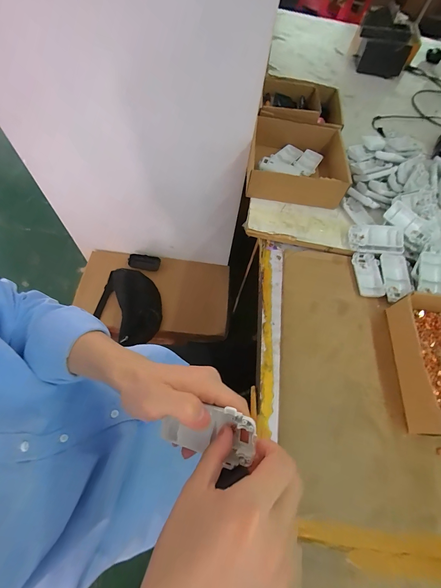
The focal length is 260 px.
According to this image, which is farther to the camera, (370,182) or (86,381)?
(370,182)

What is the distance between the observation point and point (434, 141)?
0.733m

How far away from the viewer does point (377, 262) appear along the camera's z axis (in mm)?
517

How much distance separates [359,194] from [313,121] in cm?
20.0

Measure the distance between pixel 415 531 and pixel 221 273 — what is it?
72.9 cm

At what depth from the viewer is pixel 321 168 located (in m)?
0.616

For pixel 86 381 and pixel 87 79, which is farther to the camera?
pixel 87 79

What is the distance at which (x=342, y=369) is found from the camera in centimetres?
43.3

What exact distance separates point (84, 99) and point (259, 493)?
68.3 cm

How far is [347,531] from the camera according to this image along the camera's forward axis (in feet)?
1.085

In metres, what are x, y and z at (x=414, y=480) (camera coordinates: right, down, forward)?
(0.265, 0.255, 0.360)

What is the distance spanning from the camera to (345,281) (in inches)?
19.97

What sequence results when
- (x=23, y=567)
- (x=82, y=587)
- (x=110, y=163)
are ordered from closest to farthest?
(x=23, y=567) < (x=82, y=587) < (x=110, y=163)

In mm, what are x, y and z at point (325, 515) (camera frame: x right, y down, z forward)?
(134, 283, 336)

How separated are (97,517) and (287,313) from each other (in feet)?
1.308

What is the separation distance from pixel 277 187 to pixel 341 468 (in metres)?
0.490

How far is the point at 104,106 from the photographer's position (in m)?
0.519

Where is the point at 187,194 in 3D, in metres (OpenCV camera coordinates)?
(-0.083, -0.255, 0.672)

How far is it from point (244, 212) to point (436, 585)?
63.2 centimetres

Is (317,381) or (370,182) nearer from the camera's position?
(317,381)

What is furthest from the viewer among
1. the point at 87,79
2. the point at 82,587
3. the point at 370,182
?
the point at 370,182

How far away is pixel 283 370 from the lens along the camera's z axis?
0.441m

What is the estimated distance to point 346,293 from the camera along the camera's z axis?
0.490m
